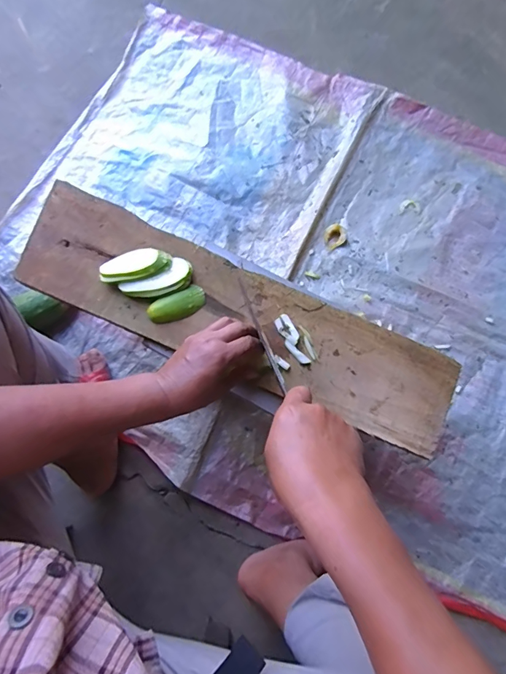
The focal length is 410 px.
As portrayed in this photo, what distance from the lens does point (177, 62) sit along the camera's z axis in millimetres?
927

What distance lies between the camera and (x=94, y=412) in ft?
1.270

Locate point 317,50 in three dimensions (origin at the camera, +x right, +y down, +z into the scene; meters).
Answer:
(0.150, -0.673, 0.955)

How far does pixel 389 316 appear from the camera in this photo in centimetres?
77.2

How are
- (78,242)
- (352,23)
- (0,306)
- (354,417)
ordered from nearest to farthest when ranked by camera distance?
(0,306) < (354,417) < (78,242) < (352,23)

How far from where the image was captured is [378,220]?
82.5 cm

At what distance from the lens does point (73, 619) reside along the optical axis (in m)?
0.260

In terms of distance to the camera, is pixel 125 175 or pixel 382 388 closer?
pixel 382 388

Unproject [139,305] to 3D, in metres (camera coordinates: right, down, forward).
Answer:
(-0.154, -0.043, 0.554)

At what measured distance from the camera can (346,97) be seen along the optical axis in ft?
2.913

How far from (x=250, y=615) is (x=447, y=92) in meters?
1.109

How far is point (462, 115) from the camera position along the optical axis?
2.933 ft

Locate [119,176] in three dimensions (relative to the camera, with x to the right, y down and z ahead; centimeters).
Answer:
(-27.8, -33.4, 84.7)

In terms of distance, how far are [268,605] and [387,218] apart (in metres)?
0.709

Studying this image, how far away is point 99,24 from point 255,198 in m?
0.609

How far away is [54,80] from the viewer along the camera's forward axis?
927mm

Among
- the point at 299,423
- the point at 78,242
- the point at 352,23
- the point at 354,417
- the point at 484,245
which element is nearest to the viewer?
the point at 299,423

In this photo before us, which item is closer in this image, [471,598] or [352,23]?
[471,598]

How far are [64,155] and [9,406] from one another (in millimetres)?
709

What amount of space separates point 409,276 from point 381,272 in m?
0.053

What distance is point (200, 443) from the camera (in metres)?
0.694

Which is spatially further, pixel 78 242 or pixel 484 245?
pixel 484 245

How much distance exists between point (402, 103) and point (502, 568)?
909mm
